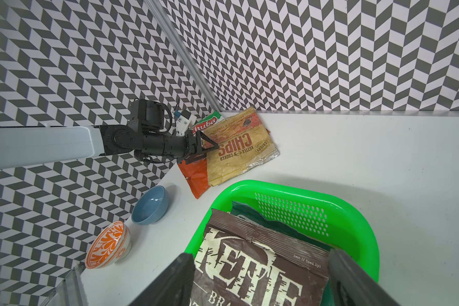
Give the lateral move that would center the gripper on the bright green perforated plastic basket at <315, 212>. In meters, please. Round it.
right: 0.10 m
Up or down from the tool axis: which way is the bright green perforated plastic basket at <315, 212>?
down
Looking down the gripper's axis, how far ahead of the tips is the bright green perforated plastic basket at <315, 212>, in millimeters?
approximately 146 mm
